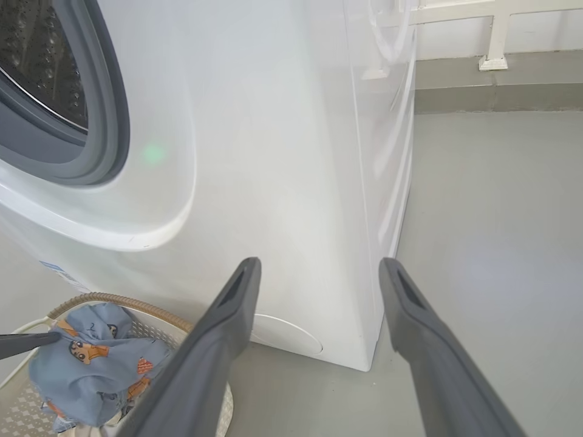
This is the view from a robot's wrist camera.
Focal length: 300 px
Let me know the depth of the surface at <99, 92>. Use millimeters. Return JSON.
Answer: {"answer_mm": 202}
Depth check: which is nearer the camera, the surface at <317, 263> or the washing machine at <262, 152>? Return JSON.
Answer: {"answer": "washing machine at <262, 152>"}
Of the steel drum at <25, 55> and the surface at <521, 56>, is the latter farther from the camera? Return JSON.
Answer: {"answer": true}
